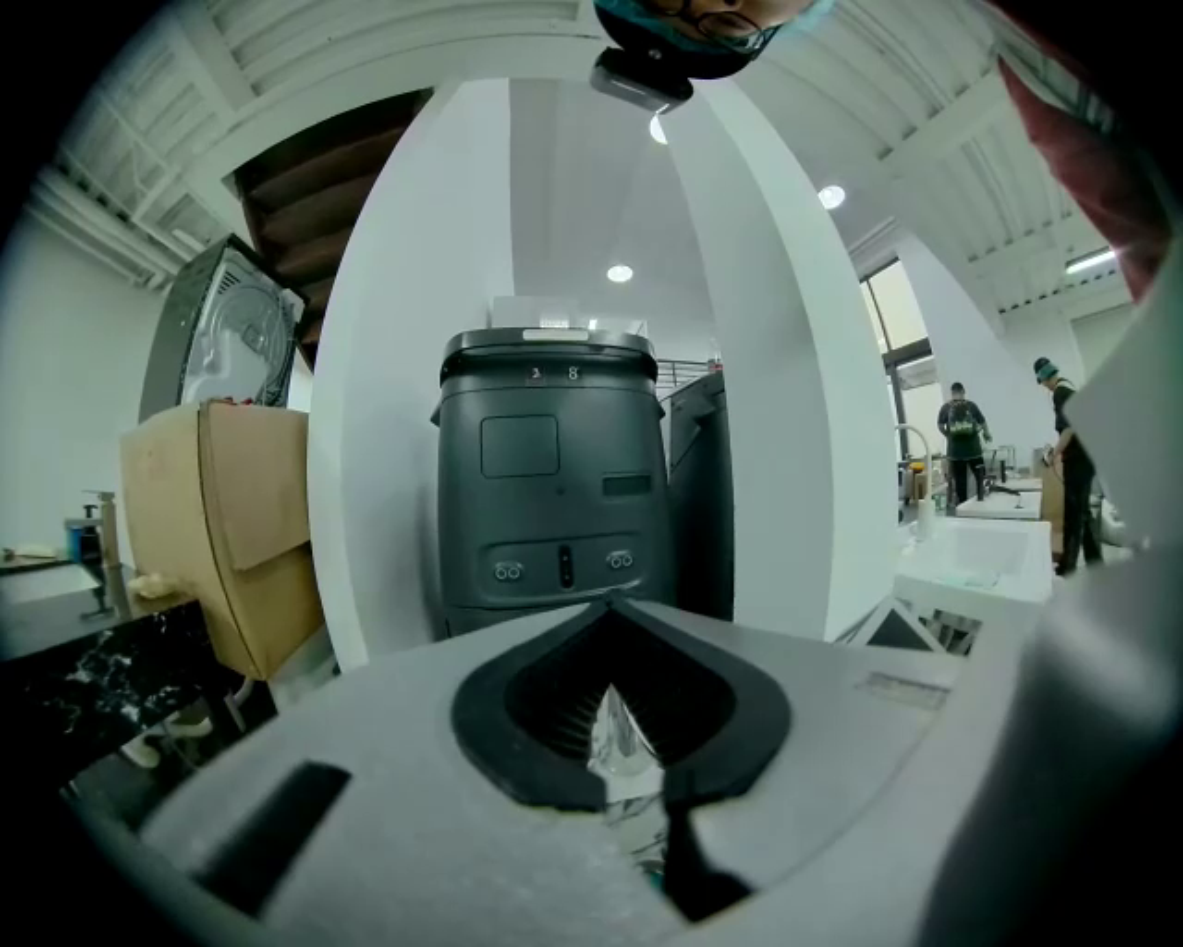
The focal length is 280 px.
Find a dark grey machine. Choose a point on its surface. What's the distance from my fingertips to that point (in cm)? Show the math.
Where the fingertips would meet: at (617, 598), depth ≈ 11.0 cm
Dark grey machine: at (549, 479), depth ≈ 54.5 cm
Forward = object depth - fingertip depth = 54.5 - 11.0 = 43.5 cm
Right of the fingertips ≈ -10.3 cm
Down from the fingertips ≈ -3.3 cm
Distance = sqrt(forward^2 + right^2 + down^2) = sqrt(43.5^2 + (-10.3)^2 + (-3.3)^2) = 44.8 cm
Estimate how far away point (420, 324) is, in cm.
69.6
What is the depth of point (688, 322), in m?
5.842
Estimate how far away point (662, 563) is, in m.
0.605
